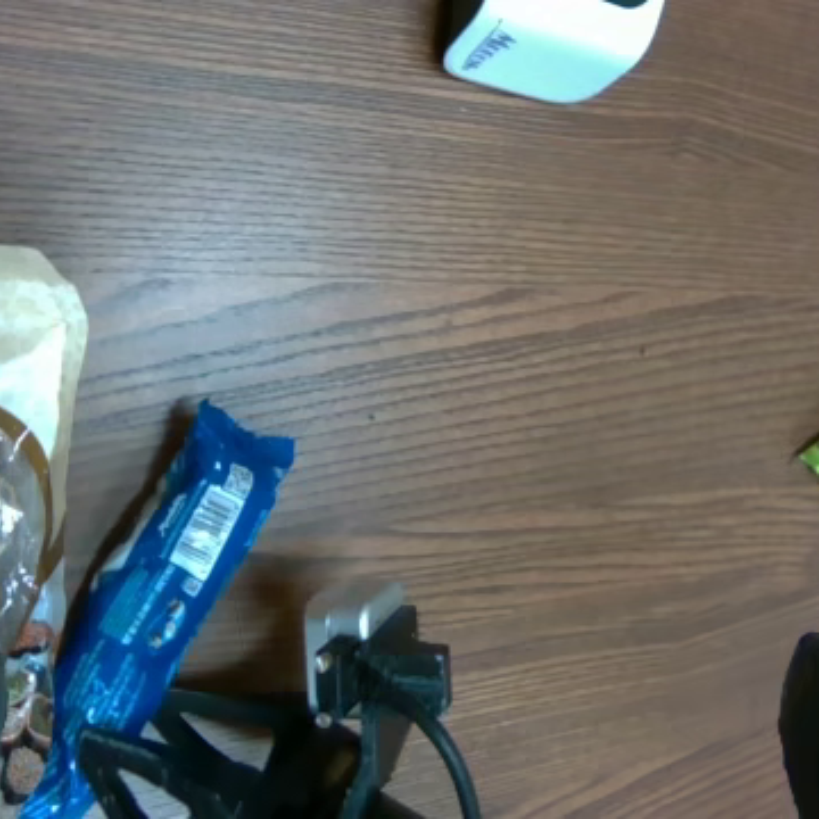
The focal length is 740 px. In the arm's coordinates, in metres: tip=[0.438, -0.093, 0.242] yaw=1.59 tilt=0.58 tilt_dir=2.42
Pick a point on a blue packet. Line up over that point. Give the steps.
Blue packet: at (164, 576)
Going straight down, the gripper lands at: (149, 466)
Gap right in the picture ≈ 0.001 m
Gap up in the picture ≈ -0.040 m
Picture right, in the arm's axes = (cos(yaw), sin(yaw)) = (cos(1.59), sin(1.59)) = (-0.019, 1.000)
Picture up, in the arm's axes = (-sin(yaw), cos(yaw)) = (-1.000, -0.019)
Move = gap right · picture right + gap up · picture up = 0.001 · (-0.019, 1.000) + (-0.040) · (-1.000, -0.019) = (0.040, 0.002) m
New position = tip + move = (0.438, -0.093) + (0.040, 0.002) = (0.478, -0.091) m
Distance to move = √(0.040² + 0.002²) = 0.040 m
Lined up already (within 0.02 m)? 0.040 ≥ 0.02, so no
